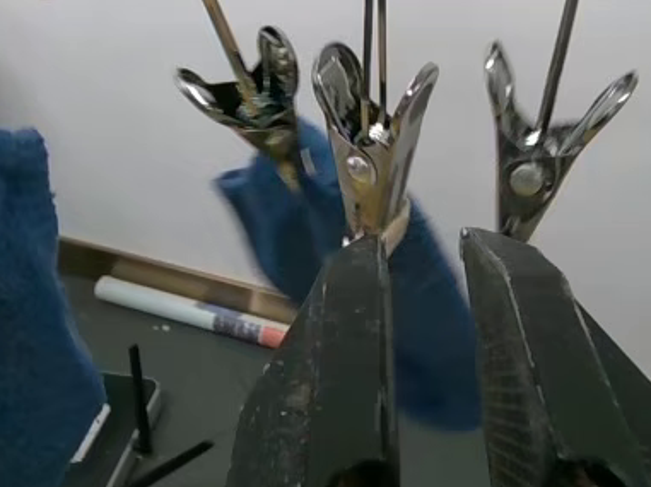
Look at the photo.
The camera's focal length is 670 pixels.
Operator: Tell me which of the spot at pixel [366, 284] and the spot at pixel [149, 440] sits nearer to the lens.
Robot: the spot at pixel [366, 284]
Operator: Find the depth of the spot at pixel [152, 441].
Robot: 120.7 cm
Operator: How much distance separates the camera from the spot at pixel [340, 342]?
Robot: 7.3 cm
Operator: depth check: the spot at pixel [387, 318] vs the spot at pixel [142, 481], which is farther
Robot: the spot at pixel [142, 481]
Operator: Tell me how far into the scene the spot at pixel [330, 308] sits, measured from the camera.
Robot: 7.9 cm
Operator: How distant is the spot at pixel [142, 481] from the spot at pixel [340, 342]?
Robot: 113.4 cm
